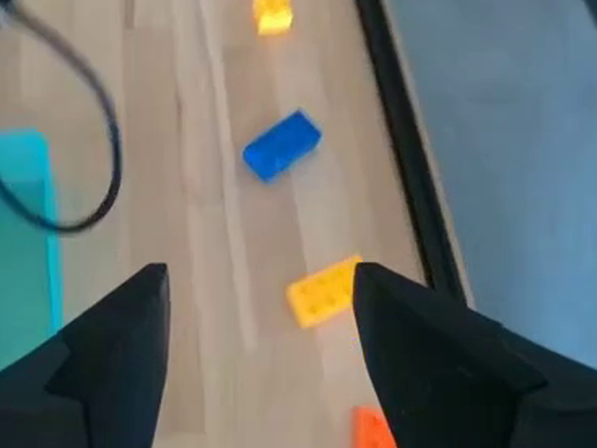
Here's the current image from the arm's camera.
Quick one: pixel (0, 144) or pixel (583, 85), which is farther out from the camera? Reply in plain English.
Pixel (583, 85) is further away.

what is distance of pixel (448, 127) to the camera
Reply in plain English.
Close to 152.6 cm.

pixel (207, 432) further than 20 cm from cam
yep

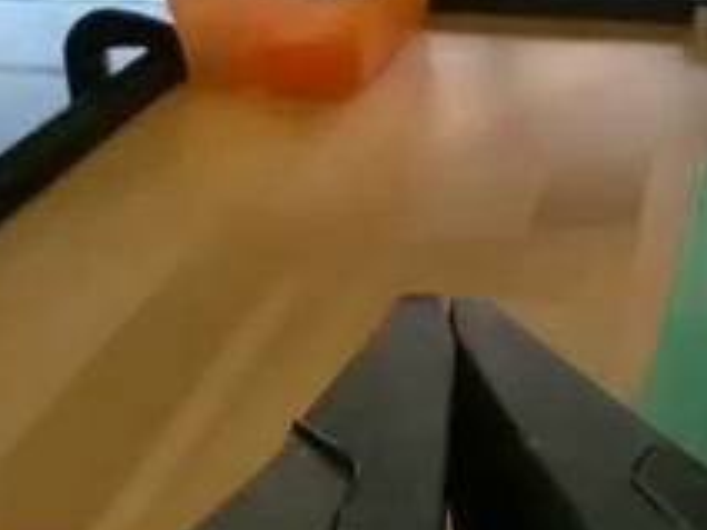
Quick one: pixel (355, 425) or pixel (655, 291), which is farther out from the camera? Reply in plain English.
Pixel (655, 291) is further away.

what is distance of pixel (441, 415) to the camera
Reply in plain English.
Close to 7.9 cm.

pixel (515, 455) further than 3.2 cm from cam
yep

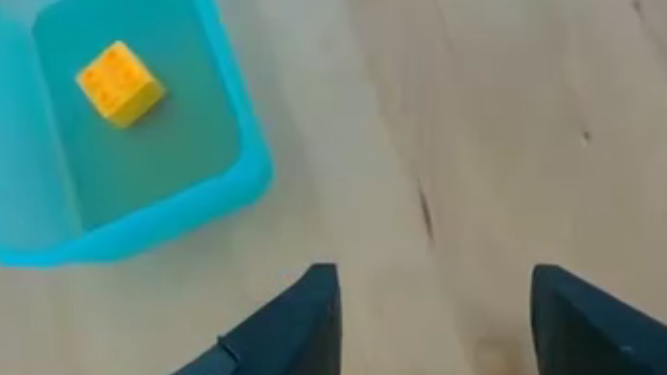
Quick one: pixel (650, 364) or pixel (124, 132), which is farther out from the camera? Reply in plain English.
Pixel (124, 132) is further away.

what is distance of pixel (449, 66) to the camera
Reply in plain English.
Close to 33.3 cm.

pixel (329, 35) further than 50 cm from cam
nope

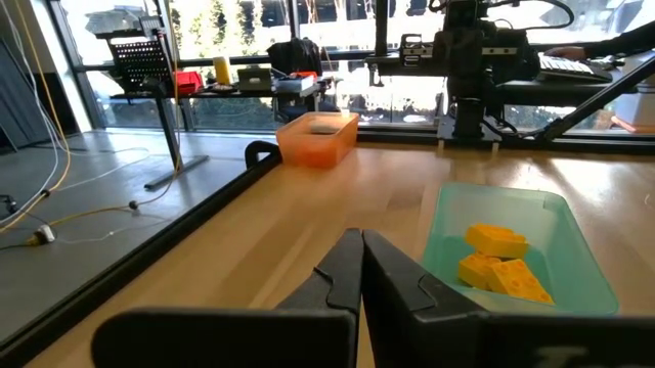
Quick one: pixel (235, 86) or pixel (260, 110), which is farther out from the camera? Reply in plain English.
Pixel (260, 110) is further away.

what is distance of pixel (348, 338) to the camera
Reply in plain English.
Close to 3.6 cm.

pixel (440, 123) further than 200 cm from cam
nope

